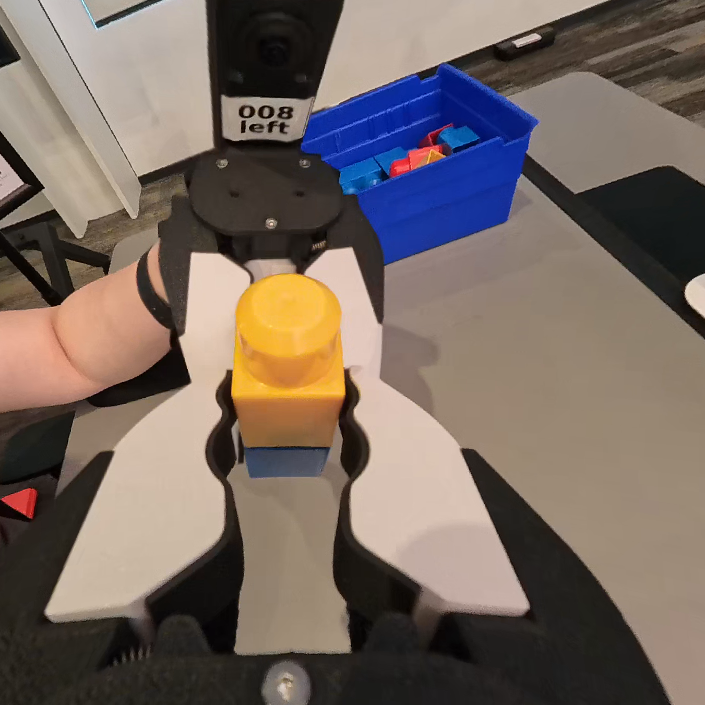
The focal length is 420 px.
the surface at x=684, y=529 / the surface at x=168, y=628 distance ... 33 centimetres
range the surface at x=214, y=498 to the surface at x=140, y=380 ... 40 centimetres
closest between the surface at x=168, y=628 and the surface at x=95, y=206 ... the surface at x=168, y=628
